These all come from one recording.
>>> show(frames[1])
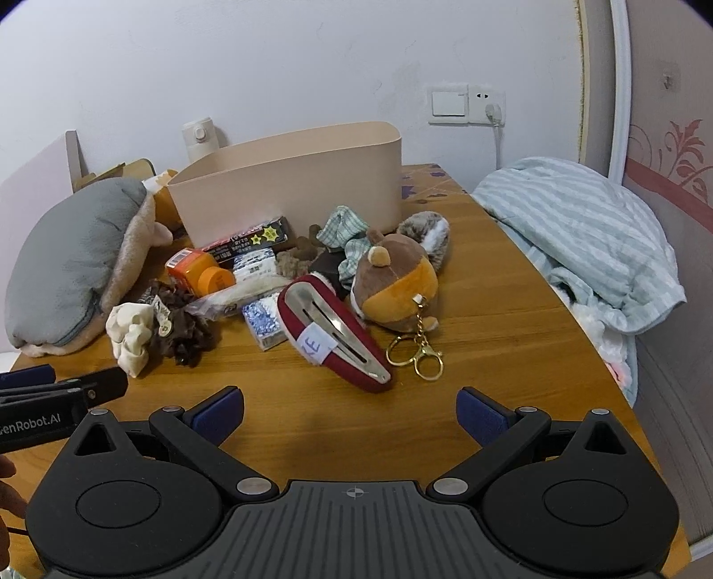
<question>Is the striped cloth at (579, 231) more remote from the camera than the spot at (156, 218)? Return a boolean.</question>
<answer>false</answer>
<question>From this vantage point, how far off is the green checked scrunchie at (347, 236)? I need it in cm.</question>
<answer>28.4 centimetres</answer>
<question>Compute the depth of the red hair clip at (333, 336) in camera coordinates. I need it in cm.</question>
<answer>23.3 centimetres</answer>
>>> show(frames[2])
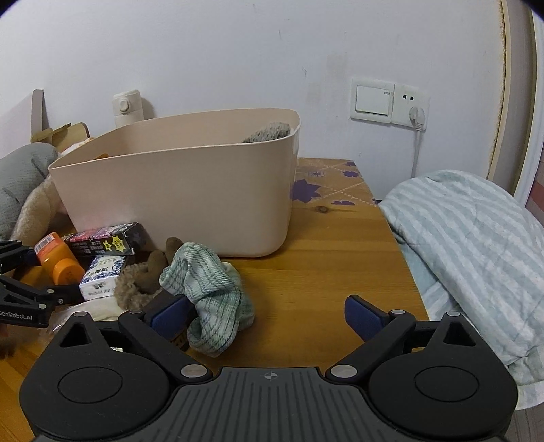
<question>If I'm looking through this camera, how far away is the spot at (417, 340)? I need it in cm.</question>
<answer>7.8 centimetres</answer>
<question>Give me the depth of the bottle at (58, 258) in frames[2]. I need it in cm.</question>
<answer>18.4 centimetres</answer>
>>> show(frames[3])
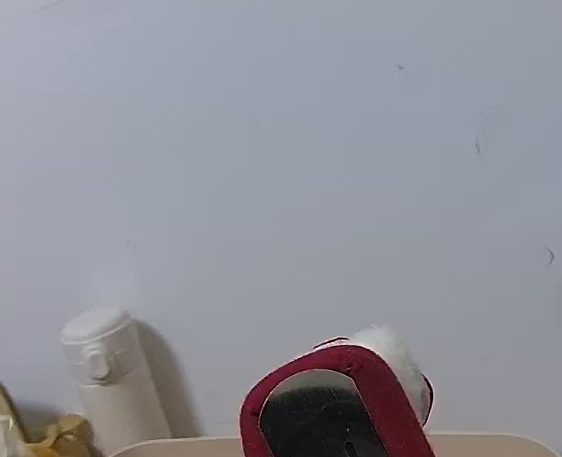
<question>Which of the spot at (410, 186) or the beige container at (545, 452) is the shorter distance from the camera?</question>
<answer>the beige container at (545, 452)</answer>
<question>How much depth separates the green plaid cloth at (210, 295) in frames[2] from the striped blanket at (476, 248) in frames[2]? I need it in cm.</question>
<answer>9.9 centimetres</answer>
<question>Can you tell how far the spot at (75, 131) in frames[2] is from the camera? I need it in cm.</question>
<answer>42.2 centimetres</answer>
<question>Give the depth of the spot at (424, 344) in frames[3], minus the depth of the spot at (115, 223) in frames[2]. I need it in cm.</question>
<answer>22.2 centimetres</answer>
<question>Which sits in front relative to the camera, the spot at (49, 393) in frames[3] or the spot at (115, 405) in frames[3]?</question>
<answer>the spot at (115, 405) in frames[3]</answer>
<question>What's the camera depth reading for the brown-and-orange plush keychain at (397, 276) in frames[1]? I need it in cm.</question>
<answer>22.1 centimetres</answer>
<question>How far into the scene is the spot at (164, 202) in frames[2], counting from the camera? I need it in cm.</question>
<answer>20.4 centimetres</answer>
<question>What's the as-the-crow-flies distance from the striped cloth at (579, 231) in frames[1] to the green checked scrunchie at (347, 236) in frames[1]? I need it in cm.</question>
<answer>32.0 centimetres</answer>
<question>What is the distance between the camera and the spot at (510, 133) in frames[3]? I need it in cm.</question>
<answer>39.7 centimetres</answer>
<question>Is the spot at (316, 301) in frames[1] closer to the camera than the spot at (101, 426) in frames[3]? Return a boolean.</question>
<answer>true</answer>
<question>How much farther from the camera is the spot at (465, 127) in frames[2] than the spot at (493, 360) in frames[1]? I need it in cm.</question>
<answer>16.8 centimetres</answer>
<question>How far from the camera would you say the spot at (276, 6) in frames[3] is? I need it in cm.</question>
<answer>41.9 centimetres</answer>
